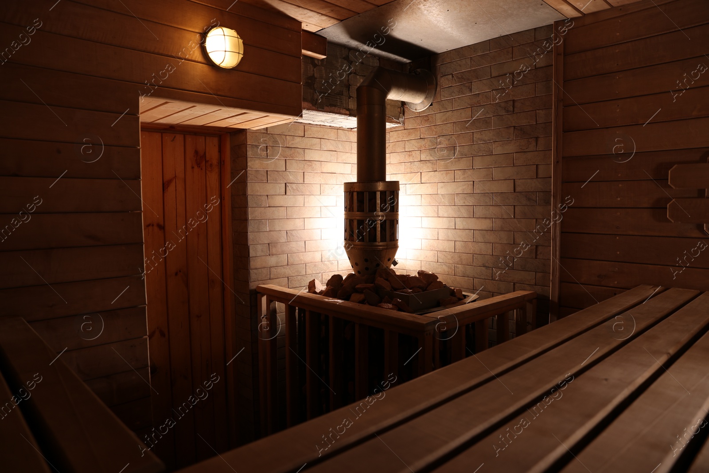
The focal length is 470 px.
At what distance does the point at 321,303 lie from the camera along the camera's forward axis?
9.87 feet

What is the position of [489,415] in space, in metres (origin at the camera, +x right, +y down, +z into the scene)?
(0.29, 0.39, 1.02)

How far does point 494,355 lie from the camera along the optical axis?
1437 mm

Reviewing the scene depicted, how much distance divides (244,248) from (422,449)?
2.59m

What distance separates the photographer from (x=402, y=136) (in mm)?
4020

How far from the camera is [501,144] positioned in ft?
11.0

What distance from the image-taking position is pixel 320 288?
334 centimetres

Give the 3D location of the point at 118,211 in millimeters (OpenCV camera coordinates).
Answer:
(-1074, -113, 2150)

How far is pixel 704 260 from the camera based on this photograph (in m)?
2.46

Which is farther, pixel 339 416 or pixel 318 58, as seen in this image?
pixel 318 58

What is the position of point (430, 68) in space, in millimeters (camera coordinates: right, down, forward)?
(616, -1358, 3801)

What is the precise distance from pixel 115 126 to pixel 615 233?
8.93 ft

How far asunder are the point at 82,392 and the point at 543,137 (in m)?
2.93

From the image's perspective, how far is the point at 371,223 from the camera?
321cm

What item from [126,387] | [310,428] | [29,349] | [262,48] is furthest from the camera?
[262,48]

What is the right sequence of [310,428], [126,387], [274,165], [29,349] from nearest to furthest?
[310,428]
[29,349]
[126,387]
[274,165]

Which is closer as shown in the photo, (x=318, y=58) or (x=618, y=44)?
(x=618, y=44)

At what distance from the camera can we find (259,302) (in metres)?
3.36

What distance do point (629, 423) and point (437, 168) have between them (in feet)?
9.56

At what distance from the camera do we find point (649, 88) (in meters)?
2.59

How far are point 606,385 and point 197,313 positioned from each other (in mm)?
2781

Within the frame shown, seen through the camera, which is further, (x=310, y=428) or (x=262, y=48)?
(x=262, y=48)

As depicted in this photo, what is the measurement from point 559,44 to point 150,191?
9.08 feet
